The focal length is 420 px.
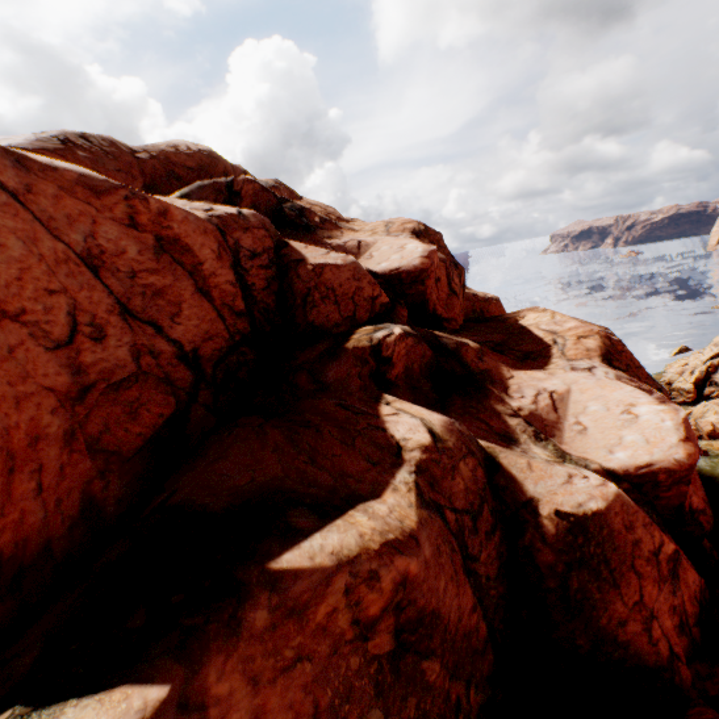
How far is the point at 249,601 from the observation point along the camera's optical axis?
715 cm

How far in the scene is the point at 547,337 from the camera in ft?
80.9

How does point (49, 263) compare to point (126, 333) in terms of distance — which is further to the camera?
point (126, 333)

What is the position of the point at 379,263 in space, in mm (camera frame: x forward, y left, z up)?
(25738, -1227, 5917)

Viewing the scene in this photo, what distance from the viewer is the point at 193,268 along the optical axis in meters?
17.8

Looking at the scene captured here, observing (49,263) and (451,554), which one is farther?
(49,263)

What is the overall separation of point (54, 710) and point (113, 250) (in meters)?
13.8

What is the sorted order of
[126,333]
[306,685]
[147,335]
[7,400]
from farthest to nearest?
[147,335] > [126,333] > [7,400] > [306,685]

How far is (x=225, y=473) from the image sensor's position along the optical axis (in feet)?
38.5

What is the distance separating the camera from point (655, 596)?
44.4 feet

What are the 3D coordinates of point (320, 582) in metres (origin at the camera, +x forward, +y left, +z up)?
(8.05, 0.74, -4.22)

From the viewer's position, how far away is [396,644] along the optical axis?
8928 mm

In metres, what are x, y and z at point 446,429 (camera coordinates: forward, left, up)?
(14.74, -3.05, -2.43)

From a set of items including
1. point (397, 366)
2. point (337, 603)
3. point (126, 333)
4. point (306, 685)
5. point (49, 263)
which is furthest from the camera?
point (397, 366)

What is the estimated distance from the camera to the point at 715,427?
115 feet

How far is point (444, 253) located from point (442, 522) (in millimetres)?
24229

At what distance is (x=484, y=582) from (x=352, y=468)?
519cm

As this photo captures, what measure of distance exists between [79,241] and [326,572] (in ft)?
43.4

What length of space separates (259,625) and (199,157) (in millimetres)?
31774

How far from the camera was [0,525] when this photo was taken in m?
8.66

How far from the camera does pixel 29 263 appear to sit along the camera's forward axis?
12.0m

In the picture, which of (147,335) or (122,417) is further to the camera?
(147,335)

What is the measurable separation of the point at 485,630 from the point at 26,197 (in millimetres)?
18844
